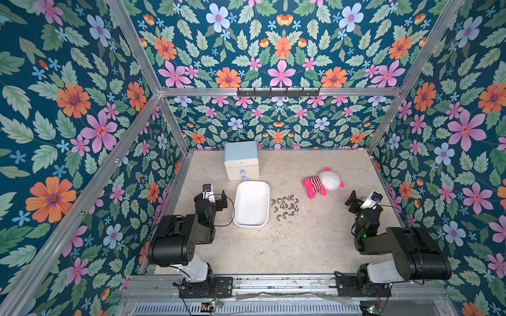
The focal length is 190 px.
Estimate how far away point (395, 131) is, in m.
1.039
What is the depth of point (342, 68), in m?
0.878
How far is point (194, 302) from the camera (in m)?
0.730
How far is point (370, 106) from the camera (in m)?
1.033
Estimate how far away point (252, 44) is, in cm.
79.9
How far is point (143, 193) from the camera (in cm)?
88.5
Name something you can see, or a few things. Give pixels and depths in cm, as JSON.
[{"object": "black hook rail", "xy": [254, 93], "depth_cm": 95.5}, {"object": "pale blue drawer box", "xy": [241, 160], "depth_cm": 99.1}]
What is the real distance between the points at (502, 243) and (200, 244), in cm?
93.8
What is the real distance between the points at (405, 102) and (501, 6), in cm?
42.0
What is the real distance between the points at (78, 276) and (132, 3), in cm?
93.0
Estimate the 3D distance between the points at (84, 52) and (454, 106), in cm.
125.6
